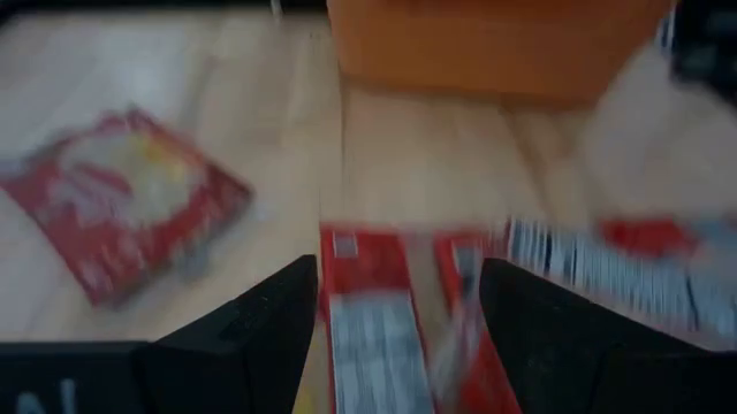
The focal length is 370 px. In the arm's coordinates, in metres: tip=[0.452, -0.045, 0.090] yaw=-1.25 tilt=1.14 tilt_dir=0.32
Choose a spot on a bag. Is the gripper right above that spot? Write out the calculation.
Bag: at (369, 334)
Going straight down, the gripper lands at: (396, 358)
Offset right in the picture ≈ -0.011 m
Offset up in the picture ≈ 0.010 m
Picture right, in the arm's axes = (cos(yaw), sin(yaw)) = (cos(-1.25), sin(-1.25)) = (0.315, -0.949)
Picture up, in the arm's axes = (-sin(yaw), cos(yaw)) = (0.949, 0.315)
Move = offset right × picture right + offset up × picture up = -0.011 × (0.315, -0.949) + 0.010 × (0.949, 0.315) = (0.006, 0.014) m
Target = tip + move = (0.452, -0.045) + (0.006, 0.014) = (0.458, -0.031) m
Distance to move = √(0.006² + 0.014²) = 0.015 m
Lined up (within 0.02 m)? 0.015 < 0.02, so yes
